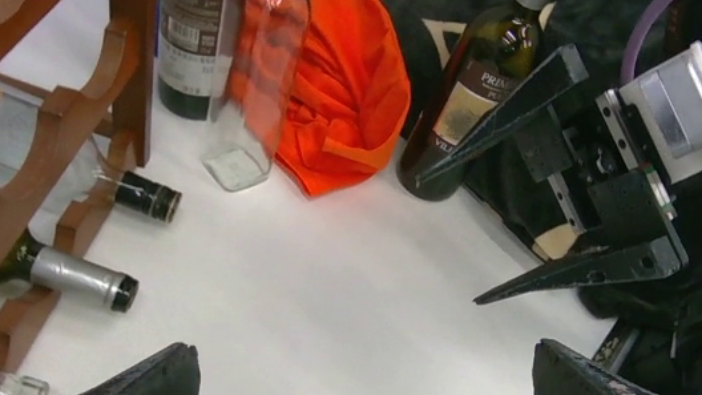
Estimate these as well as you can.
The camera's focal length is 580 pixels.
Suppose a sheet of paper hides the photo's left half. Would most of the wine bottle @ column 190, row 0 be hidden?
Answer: yes
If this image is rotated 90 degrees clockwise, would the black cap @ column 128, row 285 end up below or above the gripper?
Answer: above
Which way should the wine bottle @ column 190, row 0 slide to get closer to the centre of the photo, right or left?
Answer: right
